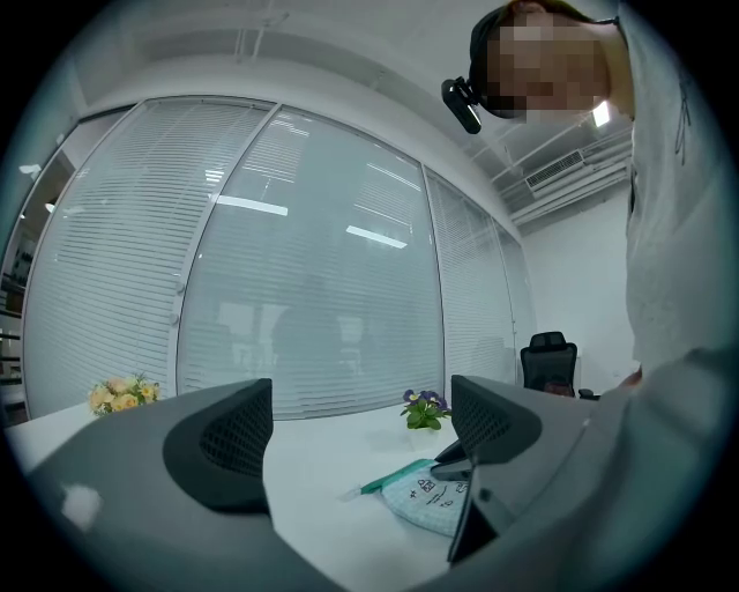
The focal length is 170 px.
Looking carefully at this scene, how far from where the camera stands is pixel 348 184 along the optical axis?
0.77m

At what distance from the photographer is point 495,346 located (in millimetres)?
1113

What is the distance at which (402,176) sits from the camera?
996mm

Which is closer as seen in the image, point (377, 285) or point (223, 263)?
point (223, 263)

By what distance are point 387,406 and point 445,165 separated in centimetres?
193.3

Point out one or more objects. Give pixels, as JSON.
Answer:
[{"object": "pouch", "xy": [424, 491]}, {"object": "black office chair", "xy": [550, 361]}]

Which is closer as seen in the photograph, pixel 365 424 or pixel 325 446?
pixel 325 446

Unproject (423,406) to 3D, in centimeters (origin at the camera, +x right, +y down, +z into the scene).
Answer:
(11.7, 25.1, 33.4)

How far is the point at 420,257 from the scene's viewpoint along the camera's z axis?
2.928ft

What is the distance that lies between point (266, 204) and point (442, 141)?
2.16 meters

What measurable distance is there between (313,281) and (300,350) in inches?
9.56

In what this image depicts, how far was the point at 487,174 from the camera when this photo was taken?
2.06 metres

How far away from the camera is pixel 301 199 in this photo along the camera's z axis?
0.64 metres

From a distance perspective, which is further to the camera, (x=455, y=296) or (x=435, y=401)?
(x=455, y=296)

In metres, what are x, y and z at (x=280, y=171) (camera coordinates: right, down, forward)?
(-0.389, -0.523, 0.610)

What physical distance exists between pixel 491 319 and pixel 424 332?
0.73 metres

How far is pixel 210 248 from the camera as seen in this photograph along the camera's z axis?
44.2 centimetres

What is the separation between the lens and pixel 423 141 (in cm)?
129.4
